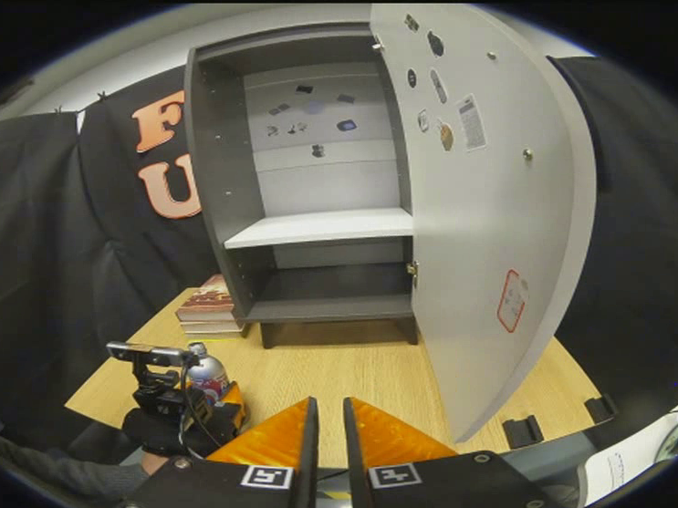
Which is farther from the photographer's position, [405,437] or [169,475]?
[405,437]

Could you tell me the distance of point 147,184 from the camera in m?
0.85

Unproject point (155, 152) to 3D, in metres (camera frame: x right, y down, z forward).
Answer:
(-0.681, -0.497, 0.801)

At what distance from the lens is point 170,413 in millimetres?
208

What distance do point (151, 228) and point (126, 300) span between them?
1.485 feet

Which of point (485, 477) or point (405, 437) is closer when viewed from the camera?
point (485, 477)

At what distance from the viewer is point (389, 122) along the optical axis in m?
0.70

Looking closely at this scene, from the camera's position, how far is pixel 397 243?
2.796ft

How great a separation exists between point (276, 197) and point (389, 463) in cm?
79.5

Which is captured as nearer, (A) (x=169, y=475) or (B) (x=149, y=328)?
(A) (x=169, y=475)

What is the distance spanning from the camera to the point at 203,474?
0.155ft

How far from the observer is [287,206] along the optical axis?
802 mm

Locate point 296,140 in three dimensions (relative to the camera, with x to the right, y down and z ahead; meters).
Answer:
(-0.113, -0.374, 0.713)

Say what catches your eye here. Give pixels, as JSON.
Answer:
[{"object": "bottle", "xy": [207, 375]}]

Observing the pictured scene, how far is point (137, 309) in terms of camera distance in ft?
3.44

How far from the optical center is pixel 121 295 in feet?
3.24

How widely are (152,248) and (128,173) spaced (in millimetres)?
403

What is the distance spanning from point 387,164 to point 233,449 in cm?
80.1
